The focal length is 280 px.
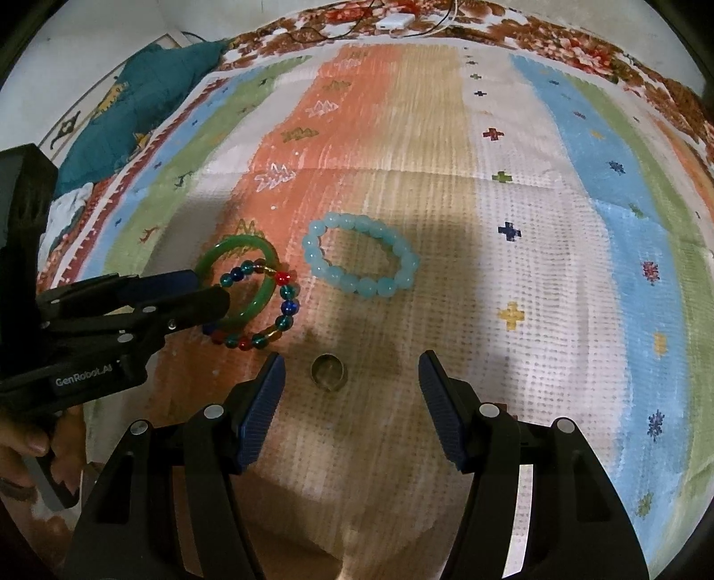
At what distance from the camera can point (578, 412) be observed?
0.333ft

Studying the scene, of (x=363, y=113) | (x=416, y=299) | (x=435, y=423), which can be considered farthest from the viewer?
(x=363, y=113)

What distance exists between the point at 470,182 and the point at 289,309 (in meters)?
0.15

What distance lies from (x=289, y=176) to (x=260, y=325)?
0.13 m

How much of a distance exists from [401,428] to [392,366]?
0.03 m

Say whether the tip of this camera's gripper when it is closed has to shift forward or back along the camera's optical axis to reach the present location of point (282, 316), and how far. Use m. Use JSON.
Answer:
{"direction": "forward", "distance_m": 0.029}

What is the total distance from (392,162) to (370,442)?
0.647 feet

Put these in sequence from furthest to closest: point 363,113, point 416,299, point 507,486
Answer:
point 363,113
point 416,299
point 507,486

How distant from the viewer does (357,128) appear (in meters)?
0.23

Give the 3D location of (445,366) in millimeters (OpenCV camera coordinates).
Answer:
(46, 38, 132)

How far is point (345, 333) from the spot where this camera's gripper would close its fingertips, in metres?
0.03

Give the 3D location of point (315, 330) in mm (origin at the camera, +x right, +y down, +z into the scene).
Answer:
(-23, 21, 154)

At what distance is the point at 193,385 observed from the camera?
5.93 inches

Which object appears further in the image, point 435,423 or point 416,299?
point 416,299

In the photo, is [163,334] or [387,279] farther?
[387,279]

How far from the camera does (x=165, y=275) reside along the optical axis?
14.7cm

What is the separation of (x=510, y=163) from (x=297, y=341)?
8.24 inches

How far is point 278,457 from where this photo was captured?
125 millimetres

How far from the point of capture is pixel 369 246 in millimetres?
171

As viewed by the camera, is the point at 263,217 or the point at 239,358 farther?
the point at 263,217

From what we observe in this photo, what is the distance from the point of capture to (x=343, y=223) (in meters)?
0.18

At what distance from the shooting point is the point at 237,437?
0.220 ft

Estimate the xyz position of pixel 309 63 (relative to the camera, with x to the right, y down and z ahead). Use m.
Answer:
(-0.083, -0.408, 0.357)

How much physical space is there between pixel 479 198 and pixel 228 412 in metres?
0.19

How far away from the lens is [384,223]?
0.18m

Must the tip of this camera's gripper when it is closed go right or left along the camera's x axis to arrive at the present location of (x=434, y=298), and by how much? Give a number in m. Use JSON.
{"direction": "right", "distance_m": 0.043}

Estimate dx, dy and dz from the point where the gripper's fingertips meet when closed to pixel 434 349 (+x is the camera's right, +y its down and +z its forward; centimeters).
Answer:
(4.0, -0.7, 0.8)
